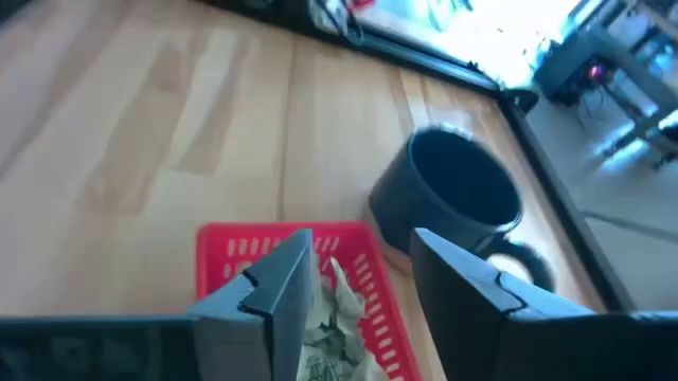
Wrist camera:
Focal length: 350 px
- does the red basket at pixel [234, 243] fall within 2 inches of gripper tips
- no
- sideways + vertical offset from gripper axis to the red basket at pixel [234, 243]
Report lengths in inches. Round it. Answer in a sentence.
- The in-plane displacement from the gripper axis to the red basket at pixel [234, 243] amounts to 3 inches to the left and 2 inches down.
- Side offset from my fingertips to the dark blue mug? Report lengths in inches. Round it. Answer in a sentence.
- The sideways correction needed to align the end effector with the dark blue mug is 2 inches to the right.
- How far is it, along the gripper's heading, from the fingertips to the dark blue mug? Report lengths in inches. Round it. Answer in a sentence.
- In the gripper's forward direction, the gap from the tips to the dark blue mug measures 5 inches.
